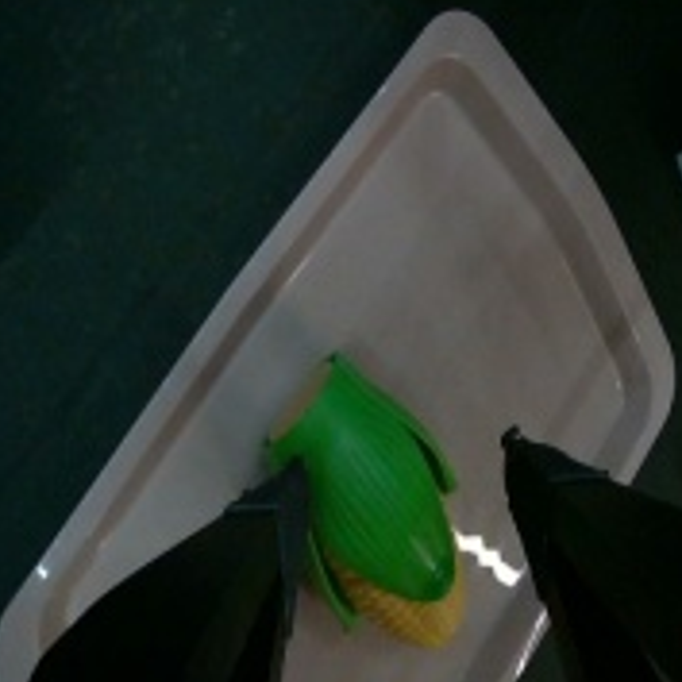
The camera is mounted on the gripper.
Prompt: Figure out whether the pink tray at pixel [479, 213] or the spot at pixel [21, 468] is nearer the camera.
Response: spot at pixel [21, 468]

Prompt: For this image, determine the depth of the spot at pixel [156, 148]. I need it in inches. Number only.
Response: 7.0

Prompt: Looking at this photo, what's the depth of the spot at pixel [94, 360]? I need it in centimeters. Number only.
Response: 17.9

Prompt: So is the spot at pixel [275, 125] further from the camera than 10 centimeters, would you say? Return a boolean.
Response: True

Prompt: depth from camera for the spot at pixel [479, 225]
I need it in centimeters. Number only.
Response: 20.5

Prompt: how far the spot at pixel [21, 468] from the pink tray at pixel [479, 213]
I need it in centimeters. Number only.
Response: 15.2

